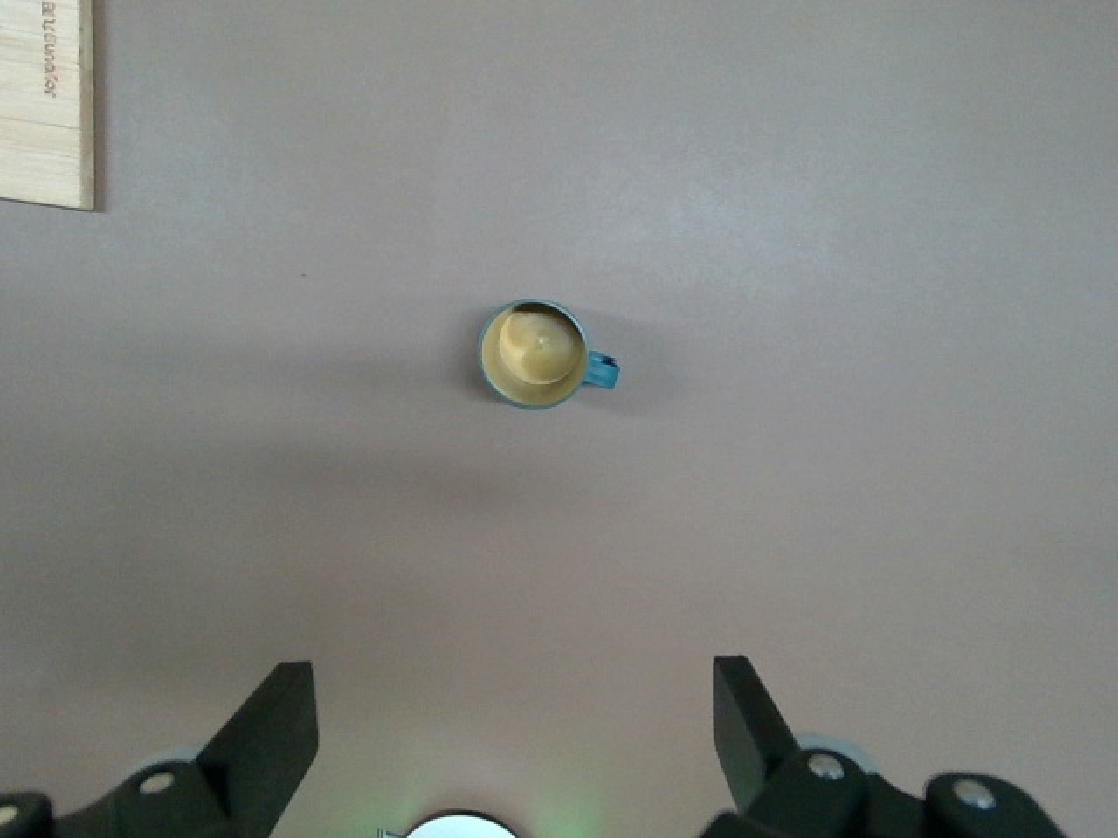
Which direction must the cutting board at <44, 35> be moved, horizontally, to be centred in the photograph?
Right
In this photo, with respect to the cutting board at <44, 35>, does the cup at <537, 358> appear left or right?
Right
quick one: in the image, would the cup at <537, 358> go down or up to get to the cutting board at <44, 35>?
Up
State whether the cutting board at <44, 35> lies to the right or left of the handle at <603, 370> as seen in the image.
Left
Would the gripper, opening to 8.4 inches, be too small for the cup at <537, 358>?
No
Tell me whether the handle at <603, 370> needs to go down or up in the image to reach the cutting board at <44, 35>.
Up
